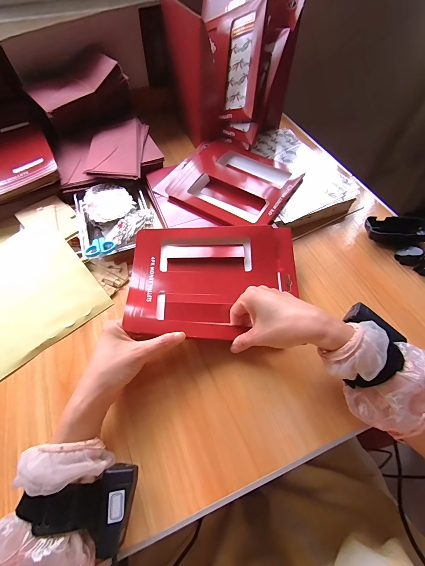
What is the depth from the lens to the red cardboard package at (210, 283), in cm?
41.4
